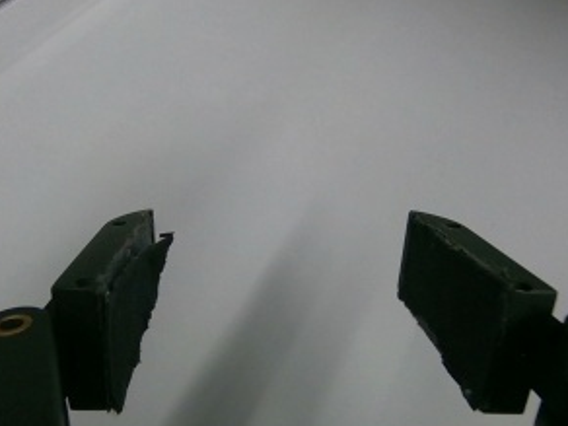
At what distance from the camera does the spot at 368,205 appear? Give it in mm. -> roughly 190 mm
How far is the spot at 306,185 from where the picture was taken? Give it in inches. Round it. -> roughly 7 in
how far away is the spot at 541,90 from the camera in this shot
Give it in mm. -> roughly 246 mm
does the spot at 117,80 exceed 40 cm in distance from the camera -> no
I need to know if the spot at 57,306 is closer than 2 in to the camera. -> no
